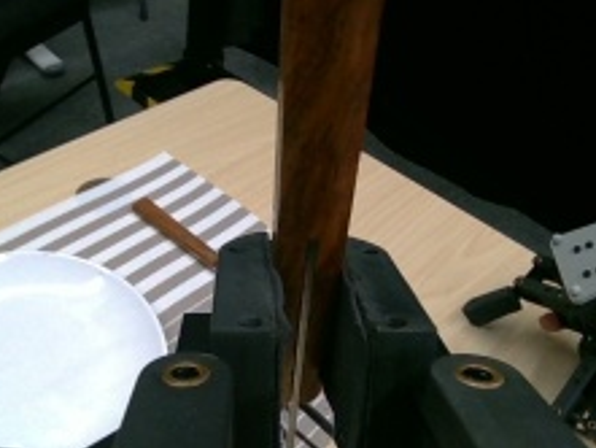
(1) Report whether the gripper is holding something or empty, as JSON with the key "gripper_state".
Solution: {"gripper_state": "holding"}
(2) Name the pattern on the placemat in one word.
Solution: Striped
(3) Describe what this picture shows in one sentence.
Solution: A black gripper holds a brown wooden-looking piece above a light wood table with a white plate and a grey and white striped placemat.
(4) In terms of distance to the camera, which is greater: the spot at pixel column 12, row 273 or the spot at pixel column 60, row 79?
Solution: The spot at pixel column 60, row 79.
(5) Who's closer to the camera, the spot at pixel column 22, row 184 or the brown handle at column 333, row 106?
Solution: The brown handle at column 333, row 106.
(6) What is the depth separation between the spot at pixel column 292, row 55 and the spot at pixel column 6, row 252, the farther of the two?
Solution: 36.5 cm.
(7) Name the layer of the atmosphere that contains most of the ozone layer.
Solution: Most of the ozone layer is in the stratosphere.
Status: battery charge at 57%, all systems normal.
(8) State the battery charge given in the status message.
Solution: The battery charge is 57%.
